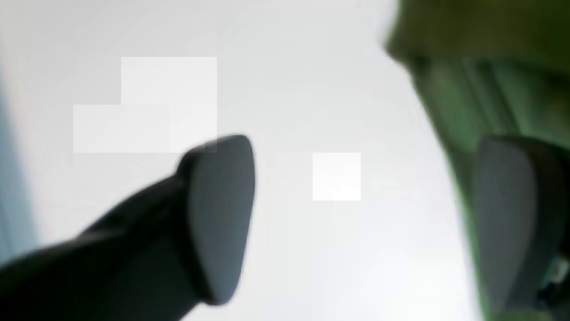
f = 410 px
Query: Compared with the spot at <398, 177>, is the spot at <25, 235> farther from the camera? True or false?
Result: True.
Query: What is the distance between the camera and the spot at <206, 257> (centimeters)? Round it.
Result: It's about 9 cm away.
Query: What is the depth value of the spot at <188, 110> (centimeters)? Round it.
Result: 26 cm from the camera.
Query: Could you estimate how far the spot at <135, 182> is from the camera (centimeters)? Round it.
Result: Roughly 31 cm from the viewpoint.
Query: camera to the spot at <345, 295> distance pls
(in centimeters) Round it.
Result: About 21 cm.
